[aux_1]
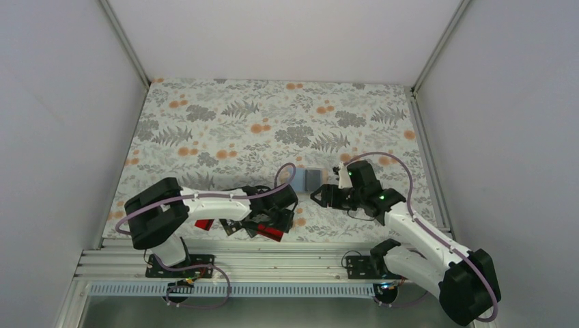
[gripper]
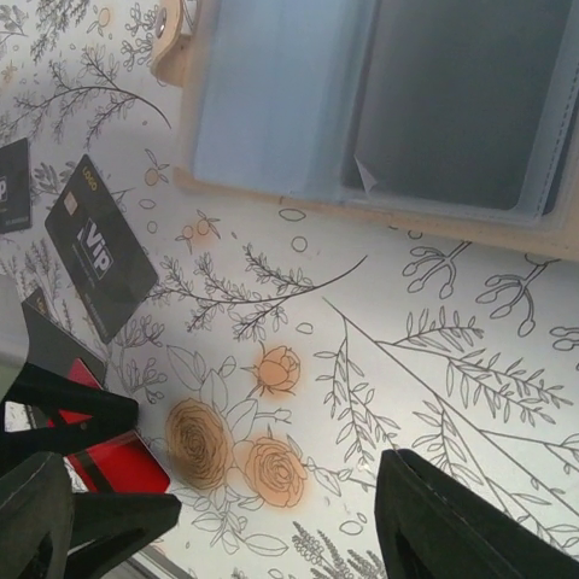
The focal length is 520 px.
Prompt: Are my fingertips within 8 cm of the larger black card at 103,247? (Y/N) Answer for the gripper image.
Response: N

